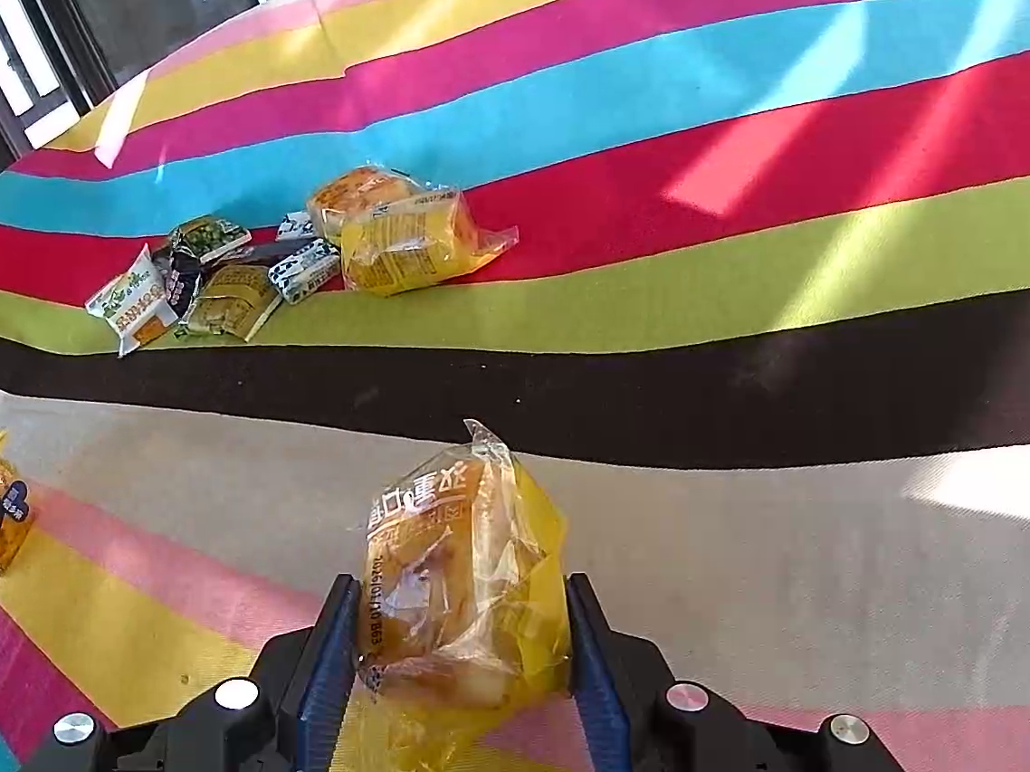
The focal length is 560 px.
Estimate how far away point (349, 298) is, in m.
0.259
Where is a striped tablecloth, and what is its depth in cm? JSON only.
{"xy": [816, 575], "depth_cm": 10.9}
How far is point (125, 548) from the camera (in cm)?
19.0
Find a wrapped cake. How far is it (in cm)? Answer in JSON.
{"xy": [462, 575], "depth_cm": 9.7}
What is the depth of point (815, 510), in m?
0.118
